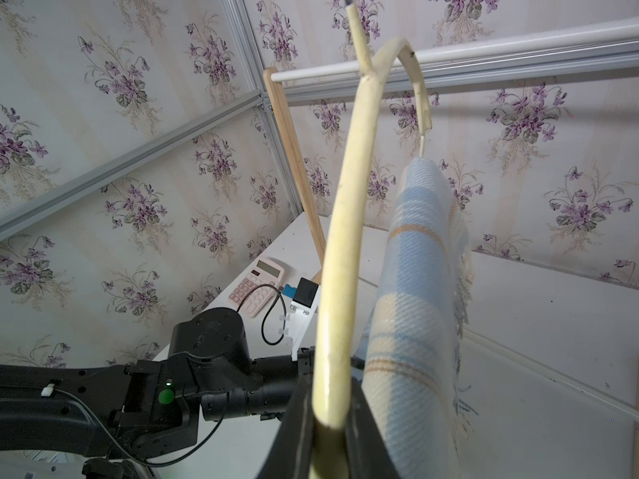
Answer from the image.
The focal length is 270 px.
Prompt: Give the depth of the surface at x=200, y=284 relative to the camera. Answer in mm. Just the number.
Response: 799

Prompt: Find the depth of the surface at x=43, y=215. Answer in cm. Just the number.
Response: 48.9

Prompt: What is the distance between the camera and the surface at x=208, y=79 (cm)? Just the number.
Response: 69.3

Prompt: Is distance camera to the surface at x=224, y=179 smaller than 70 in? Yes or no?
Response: yes

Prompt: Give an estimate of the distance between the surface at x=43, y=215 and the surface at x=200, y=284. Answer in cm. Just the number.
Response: 38.0

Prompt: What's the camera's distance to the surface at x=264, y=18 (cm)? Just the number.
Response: 68.4

